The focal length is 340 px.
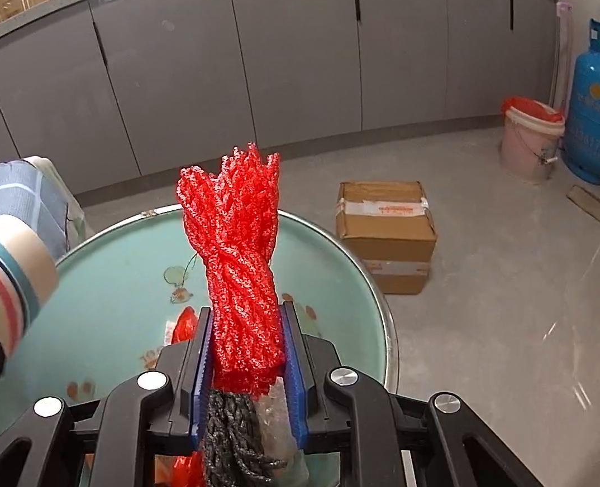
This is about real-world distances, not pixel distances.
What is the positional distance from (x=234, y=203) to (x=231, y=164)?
2.2 cm

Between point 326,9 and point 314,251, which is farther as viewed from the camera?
point 326,9

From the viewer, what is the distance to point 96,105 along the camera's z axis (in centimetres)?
89.3

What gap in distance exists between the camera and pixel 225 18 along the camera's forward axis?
0.858 m

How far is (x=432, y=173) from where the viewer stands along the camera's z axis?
1164 mm

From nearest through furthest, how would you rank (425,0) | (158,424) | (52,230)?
1. (158,424)
2. (52,230)
3. (425,0)

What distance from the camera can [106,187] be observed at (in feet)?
3.567

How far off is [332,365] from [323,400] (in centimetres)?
1.3

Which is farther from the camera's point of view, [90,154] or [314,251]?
[90,154]

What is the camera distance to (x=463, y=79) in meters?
1.211

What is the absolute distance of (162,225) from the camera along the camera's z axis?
0.226 meters

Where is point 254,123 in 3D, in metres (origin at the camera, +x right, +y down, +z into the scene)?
(-0.146, -0.408, 1.112)

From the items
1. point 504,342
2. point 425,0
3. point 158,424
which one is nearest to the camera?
point 158,424

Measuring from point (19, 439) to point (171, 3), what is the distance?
1086 millimetres

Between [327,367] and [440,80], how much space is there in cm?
141.3

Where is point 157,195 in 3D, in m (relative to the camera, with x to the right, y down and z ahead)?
(-0.502, -0.171, 1.147)

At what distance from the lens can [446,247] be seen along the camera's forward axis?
89.1 cm

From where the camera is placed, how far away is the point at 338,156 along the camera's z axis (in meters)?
1.266

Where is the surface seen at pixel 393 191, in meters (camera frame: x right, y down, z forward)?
(0.222, -0.120, 0.786)

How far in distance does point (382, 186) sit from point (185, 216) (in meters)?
0.718

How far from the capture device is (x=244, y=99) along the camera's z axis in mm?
1048

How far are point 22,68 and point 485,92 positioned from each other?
1.797 meters

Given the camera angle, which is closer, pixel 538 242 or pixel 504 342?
pixel 504 342
